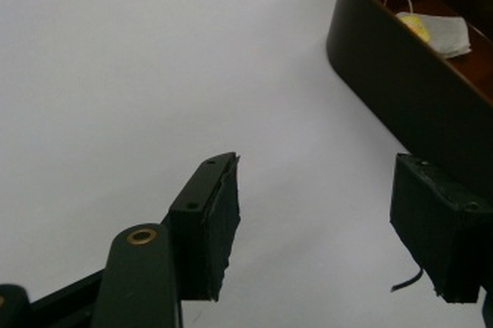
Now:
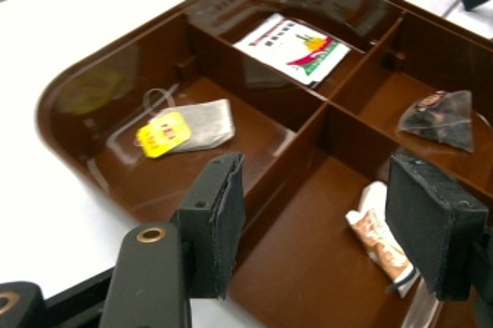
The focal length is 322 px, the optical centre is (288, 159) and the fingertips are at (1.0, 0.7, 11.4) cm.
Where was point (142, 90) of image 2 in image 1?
out of view
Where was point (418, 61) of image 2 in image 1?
out of view
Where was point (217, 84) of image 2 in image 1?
[448, 6]
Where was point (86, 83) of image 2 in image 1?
out of view
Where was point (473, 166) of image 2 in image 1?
out of view
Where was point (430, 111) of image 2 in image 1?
out of view
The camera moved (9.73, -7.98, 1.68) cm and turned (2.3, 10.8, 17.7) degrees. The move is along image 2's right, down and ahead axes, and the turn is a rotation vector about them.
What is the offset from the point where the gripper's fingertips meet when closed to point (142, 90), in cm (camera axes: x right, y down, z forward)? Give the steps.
In image 1: out of view, so can't triangulate
Estimated depth ≈ 23.5 cm
Right of the camera = (x - centre x) · depth / focal length = (142 - 288) · 23.5 / 322 = -10.7 cm
Down from the camera = (y - centre y) · depth / focal length = (90 - 159) · 23.5 / 322 = -5.0 cm
From the fingertips = (right, down, depth) - fingertips = (-10.7, -5.0, 23.5) - (1.0, 0.7, 11.4) = (-11.7, -5.7, 12.1) cm
Between the fingers? no
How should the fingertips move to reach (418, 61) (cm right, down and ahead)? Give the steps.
In image 1: out of view, so can't triangulate
Estimated depth ≈ 27.9 cm
Right of the camera ≈ 11.4 cm
Down from the camera ≈ -8.6 cm
From the fingertips = (right, down, depth) - fingertips = (11.4, -8.6, 27.9) - (1.0, 0.7, 11.4) = (10.4, -9.3, 16.5) cm
Between the fingers? no
